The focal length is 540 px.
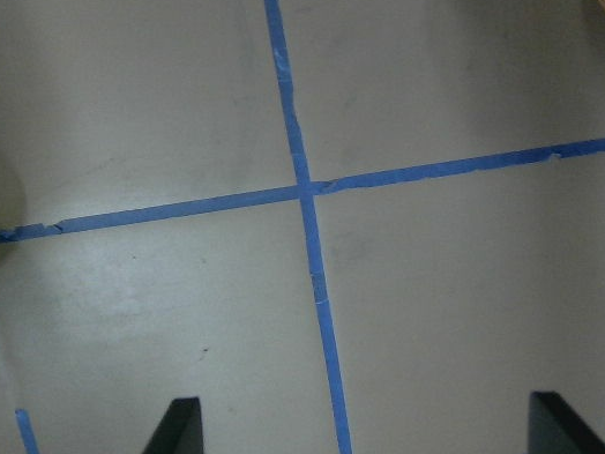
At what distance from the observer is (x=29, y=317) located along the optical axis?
40.9cm

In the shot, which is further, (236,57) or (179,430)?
(236,57)

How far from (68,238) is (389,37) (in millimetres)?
266

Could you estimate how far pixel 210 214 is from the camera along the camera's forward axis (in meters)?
0.39

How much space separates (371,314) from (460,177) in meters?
0.12

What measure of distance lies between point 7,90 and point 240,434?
0.30m

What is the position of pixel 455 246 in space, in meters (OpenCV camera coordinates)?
(0.111, 0.014, 0.385)

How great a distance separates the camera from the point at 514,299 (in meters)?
0.39

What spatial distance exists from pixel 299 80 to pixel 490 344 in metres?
0.24

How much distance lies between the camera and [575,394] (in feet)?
1.35

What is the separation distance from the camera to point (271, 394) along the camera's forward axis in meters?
0.42

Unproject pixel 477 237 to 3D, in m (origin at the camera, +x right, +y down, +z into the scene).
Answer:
(0.126, 0.008, 0.383)

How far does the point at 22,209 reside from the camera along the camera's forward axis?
389 millimetres

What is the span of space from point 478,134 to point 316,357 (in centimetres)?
20.1

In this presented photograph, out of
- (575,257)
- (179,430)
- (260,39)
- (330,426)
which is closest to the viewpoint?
(179,430)

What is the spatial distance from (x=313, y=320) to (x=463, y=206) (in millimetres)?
138

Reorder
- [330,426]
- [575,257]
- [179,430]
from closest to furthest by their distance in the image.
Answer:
[179,430], [575,257], [330,426]

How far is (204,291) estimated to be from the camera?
399 millimetres

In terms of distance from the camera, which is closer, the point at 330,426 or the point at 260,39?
the point at 260,39

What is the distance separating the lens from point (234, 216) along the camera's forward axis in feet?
1.26

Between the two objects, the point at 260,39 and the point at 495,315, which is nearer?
the point at 260,39

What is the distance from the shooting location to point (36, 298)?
0.41 metres

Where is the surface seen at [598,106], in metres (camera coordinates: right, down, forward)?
(0.203, -0.082, 0.358)
